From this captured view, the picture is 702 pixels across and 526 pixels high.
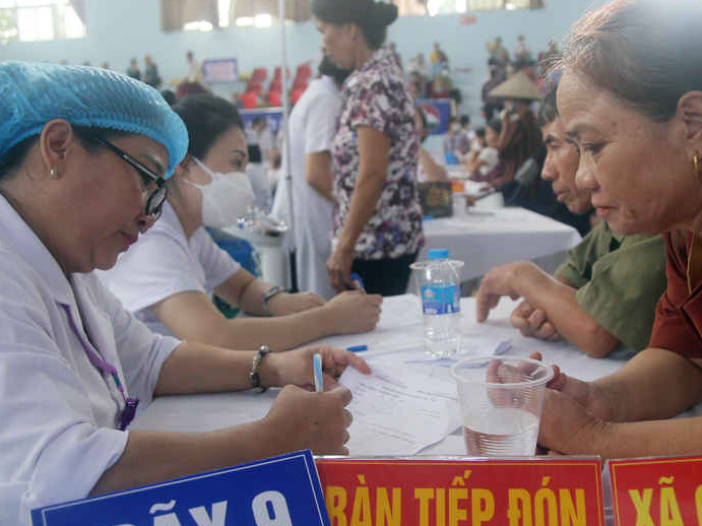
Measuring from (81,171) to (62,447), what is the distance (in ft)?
1.45

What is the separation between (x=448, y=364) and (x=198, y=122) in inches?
42.9

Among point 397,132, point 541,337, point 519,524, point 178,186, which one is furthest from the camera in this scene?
point 397,132

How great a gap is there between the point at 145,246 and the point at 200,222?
0.32 m

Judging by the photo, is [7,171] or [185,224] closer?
[7,171]

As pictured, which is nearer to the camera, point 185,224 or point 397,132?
point 185,224

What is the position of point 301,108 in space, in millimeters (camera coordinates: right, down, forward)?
(-224, -715, 3027)

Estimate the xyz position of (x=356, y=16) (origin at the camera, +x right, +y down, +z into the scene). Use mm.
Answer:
(26, -978, 2593)

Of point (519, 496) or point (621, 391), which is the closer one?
point (519, 496)

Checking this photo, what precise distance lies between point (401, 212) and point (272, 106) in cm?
1019

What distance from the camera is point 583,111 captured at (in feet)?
3.06

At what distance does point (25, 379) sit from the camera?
779 mm

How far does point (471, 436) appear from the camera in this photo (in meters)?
0.87

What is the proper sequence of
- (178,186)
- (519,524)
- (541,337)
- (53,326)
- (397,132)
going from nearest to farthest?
(519,524) < (53,326) < (541,337) < (178,186) < (397,132)

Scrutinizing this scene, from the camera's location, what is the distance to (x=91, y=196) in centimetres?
102

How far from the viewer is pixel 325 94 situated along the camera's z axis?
292 centimetres

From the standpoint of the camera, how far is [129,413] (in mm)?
1143

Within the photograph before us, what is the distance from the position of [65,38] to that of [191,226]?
12.9 metres

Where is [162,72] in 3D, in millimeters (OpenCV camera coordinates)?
(-3595, -3650, 12861)

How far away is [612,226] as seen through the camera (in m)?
1.02

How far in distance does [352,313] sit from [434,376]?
1.38 ft

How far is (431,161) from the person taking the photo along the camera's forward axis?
5.08 m

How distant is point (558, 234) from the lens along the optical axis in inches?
120
